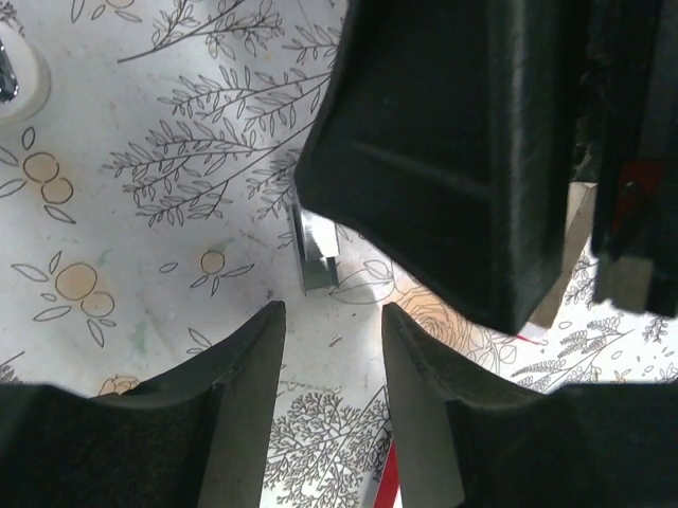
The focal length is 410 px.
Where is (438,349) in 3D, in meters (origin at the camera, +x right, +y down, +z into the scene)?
(0.023, 0.022, 0.099)

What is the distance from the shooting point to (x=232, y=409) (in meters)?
0.078

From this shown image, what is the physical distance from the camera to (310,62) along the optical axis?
0.142 metres

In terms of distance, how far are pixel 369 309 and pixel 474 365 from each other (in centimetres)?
7.3

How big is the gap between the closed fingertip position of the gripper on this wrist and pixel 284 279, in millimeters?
20

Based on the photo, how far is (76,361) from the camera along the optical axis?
0.136 metres

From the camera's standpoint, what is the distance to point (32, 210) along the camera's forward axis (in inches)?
4.99

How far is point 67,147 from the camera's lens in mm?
127

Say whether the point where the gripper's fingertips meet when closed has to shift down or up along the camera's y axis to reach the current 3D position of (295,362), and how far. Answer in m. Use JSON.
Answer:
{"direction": "down", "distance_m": 0.020}

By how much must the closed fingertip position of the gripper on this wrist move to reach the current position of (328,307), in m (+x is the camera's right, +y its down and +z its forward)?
(-0.001, 0.000, 0.007)

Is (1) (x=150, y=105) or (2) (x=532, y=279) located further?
(1) (x=150, y=105)

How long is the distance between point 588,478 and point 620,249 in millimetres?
32

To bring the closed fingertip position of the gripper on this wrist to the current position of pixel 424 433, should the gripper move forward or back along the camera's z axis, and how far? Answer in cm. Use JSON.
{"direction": "back", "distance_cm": 7.3}

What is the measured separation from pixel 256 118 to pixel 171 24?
0.038 m

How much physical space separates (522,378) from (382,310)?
8.4cm

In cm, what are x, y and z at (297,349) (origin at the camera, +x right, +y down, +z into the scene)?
(-1.7, 3.4, 15.5)

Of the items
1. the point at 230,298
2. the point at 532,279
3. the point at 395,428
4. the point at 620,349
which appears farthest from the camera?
the point at 620,349

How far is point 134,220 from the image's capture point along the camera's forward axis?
0.442 ft

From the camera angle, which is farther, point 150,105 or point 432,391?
point 150,105

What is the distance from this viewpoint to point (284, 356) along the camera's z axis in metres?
0.155

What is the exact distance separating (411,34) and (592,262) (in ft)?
0.529

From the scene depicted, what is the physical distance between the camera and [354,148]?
8.9 cm

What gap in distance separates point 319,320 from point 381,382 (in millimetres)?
38

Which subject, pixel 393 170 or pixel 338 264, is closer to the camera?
pixel 393 170

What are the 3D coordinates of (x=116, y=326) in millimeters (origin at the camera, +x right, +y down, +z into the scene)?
(-76, 23, 138)

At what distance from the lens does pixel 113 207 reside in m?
0.133

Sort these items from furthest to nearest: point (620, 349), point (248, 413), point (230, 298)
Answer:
point (620, 349) > point (230, 298) > point (248, 413)
